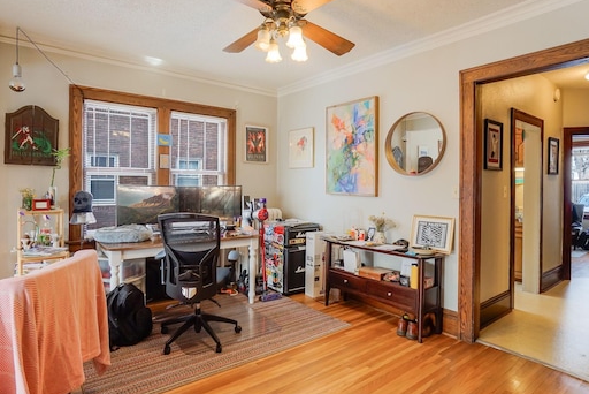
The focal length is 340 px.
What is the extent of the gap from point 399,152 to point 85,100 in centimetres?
327

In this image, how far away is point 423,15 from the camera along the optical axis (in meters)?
2.66

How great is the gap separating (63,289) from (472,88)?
3.15m

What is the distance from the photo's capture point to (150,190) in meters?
3.43

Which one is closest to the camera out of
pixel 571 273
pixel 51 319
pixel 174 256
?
pixel 51 319

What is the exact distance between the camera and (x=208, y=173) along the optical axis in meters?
4.35

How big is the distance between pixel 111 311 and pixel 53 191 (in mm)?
1313

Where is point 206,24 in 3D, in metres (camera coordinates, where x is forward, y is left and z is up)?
(2.76, 0.74, 1.44)

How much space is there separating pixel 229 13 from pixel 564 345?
12.3 feet

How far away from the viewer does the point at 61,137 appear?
10.8ft

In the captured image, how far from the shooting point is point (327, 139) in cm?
417

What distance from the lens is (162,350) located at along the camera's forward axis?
8.59 ft

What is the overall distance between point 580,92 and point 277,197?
428 cm

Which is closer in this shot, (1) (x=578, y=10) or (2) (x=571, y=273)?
(1) (x=578, y=10)

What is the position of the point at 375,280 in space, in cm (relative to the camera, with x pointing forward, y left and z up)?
(326, -76, -78)

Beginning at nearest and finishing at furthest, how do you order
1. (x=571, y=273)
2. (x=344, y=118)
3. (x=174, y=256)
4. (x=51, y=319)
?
1. (x=51, y=319)
2. (x=174, y=256)
3. (x=344, y=118)
4. (x=571, y=273)

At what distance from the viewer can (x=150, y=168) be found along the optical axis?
386cm

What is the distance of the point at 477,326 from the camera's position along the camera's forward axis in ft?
9.72

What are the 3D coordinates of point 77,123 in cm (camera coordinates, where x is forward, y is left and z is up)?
(335, 219, 74)

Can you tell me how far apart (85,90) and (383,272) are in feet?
11.4

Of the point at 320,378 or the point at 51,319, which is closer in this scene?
the point at 51,319

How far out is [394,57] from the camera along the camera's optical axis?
3.40 meters
